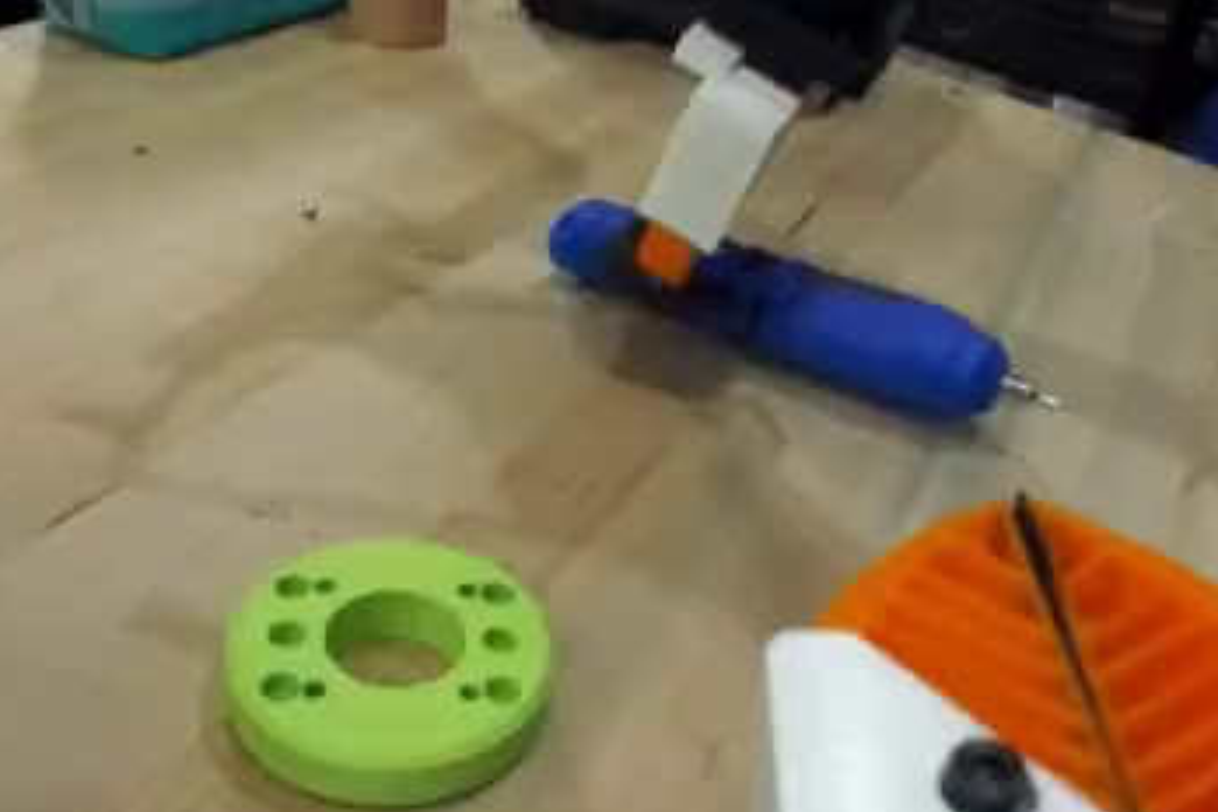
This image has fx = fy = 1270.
Query: How about the bright green disc at column 372, row 743, does it exceed 20 centimetres across? True or false?
Result: false
Query: How far does the camera sit from the bright green disc at column 372, row 743? No need to be exact.
Result: I'd estimate 32 centimetres.
